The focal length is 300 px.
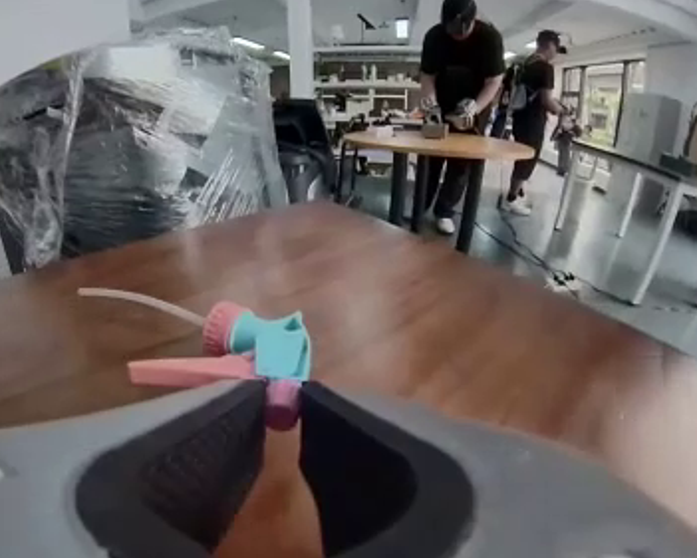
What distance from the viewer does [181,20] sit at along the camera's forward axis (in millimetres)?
2693

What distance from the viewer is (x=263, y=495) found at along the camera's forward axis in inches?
5.01

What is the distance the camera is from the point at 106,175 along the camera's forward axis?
368 mm

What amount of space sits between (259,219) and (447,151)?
0.952 m

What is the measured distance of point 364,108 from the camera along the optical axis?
3.253 meters

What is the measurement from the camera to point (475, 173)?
139.9 cm

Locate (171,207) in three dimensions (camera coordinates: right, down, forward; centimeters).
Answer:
(-30.1, -11.8, 44.4)

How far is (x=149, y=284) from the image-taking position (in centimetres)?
25.5

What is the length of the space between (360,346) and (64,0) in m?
2.416

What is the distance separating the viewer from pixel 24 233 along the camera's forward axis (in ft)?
1.239

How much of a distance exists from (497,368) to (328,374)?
119 mm

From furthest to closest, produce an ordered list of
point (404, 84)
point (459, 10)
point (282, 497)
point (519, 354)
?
point (404, 84), point (459, 10), point (519, 354), point (282, 497)

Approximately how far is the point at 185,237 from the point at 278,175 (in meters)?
0.551

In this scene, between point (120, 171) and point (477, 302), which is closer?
point (477, 302)

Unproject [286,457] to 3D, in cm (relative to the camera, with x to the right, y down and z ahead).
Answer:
(-2.8, 9.4, 14.7)

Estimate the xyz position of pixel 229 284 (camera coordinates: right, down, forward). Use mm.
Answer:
(-112, 8, 272)

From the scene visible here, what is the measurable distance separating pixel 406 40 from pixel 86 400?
465.4cm

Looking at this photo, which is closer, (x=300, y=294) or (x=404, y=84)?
(x=300, y=294)

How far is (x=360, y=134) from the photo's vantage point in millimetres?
1457

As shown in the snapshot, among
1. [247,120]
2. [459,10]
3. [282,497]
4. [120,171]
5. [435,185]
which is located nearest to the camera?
[282,497]

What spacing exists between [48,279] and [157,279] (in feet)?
0.459

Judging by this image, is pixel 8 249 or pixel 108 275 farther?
pixel 8 249

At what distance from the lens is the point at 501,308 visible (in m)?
0.270
